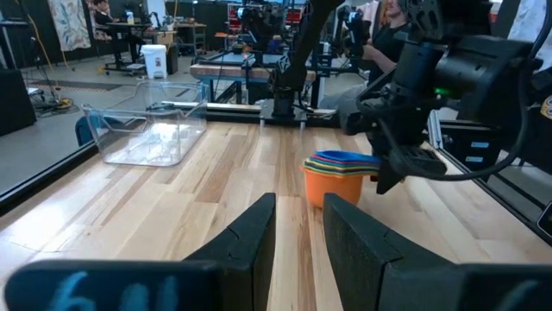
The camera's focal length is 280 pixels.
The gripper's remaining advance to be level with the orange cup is 0.250 m.
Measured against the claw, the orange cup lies right.
